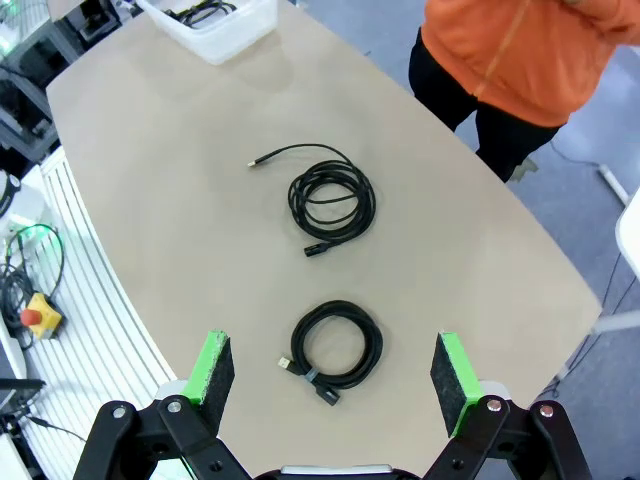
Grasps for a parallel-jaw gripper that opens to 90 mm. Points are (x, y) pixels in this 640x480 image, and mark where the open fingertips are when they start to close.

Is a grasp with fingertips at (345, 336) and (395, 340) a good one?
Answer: Yes

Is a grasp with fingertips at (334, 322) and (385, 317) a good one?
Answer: No

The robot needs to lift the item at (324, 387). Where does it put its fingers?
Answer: [[331, 411], [333, 367]]

